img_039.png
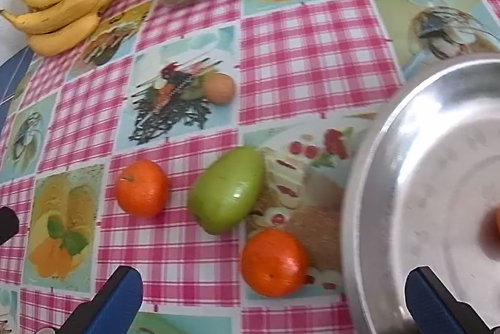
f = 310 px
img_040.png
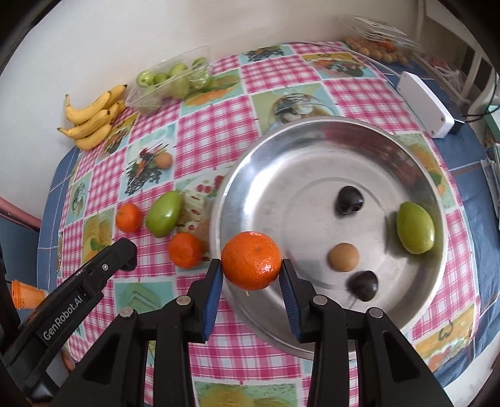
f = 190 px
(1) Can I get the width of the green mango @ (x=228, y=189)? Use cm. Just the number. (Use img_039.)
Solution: 3.6
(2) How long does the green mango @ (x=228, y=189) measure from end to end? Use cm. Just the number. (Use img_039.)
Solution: 5.5
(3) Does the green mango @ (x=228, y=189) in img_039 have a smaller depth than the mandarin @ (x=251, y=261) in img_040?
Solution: no
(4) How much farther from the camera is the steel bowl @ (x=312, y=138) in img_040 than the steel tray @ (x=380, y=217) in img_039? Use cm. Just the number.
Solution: 2.8
